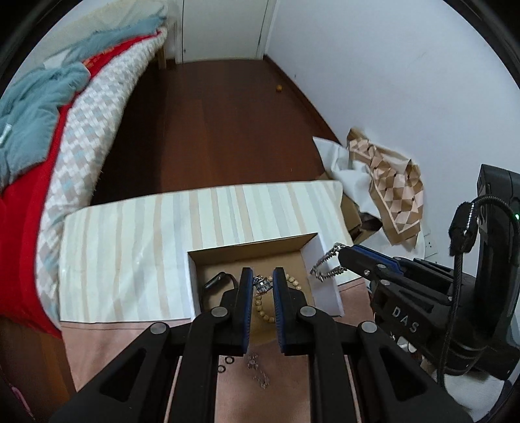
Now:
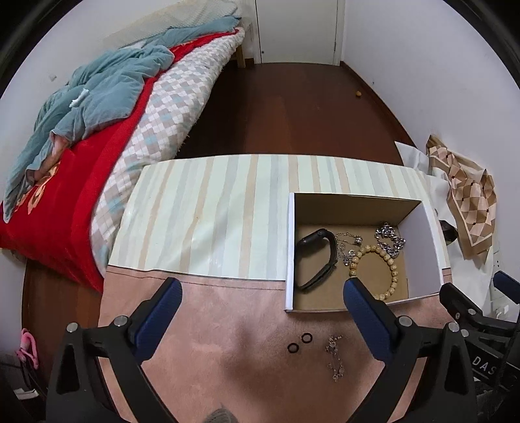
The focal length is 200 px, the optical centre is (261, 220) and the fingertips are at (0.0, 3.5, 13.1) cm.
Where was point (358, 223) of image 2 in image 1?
[259, 255]
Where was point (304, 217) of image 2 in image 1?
[205, 260]
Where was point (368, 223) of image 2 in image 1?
[269, 254]
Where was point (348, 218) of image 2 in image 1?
[247, 256]
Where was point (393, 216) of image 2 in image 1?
[291, 246]
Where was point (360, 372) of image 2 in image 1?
[283, 378]
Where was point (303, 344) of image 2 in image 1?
[228, 365]
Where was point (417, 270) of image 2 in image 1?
[319, 292]
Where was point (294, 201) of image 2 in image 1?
[187, 260]
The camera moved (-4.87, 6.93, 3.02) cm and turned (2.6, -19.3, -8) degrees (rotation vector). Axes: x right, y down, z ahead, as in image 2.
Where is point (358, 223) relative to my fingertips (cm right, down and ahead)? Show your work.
Same point in image 1: (259, 255)
Lens distortion: small
With the camera's turn undone = (259, 255) rotated by (-2.6, 19.3, 8) degrees = (323, 271)
Disparity in y = 271 - 223 = 48 px
Pixels from centre = 271 - 220 = 51 px
Depth = (focal length * move down - pixels from centre * move ahead) / disparity = (200 * 6.93 - 51 * 3.02) / 48 = (1386 - 154.02) / 48 = 1231.98 / 48 = 25.7 cm
Right of the camera: about 13.6 cm
Down from the camera: about 0.4 cm
Offset = (right, down, depth) - fingertips = (13.6, 0.4, 25.7) - (0.0, 3.5, 13.1) = (13.6, -3.1, 12.6) cm
Would the fingertips close on that exact spot? no
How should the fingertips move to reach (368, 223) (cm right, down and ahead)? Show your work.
Same point in image 1: (269, 254)
Lens distortion: large, but it mostly cancels out here
With the camera's turn undone = (269, 254) rotated by (-2.6, 19.3, 8) degrees = (334, 272)
Disparity in y = 272 - 223 = 49 px
Pixels from centre = 272 - 220 = 52 px
Depth = (focal length * move down - pixels from centre * move ahead) / disparity = (200 * 6.93 - 52 * 3.02) / 49 = (1386 - 157.04) / 49 = 1228.96 / 49 = 25.1 cm
Right of the camera: about 14.9 cm
Down from the camera: about 0.3 cm
Offset = (right, down, depth) - fingertips = (14.9, 0.3, 25.1) - (0.0, 3.5, 13.1) = (14.9, -3.2, 12.0) cm
Would the fingertips close on that exact spot? no
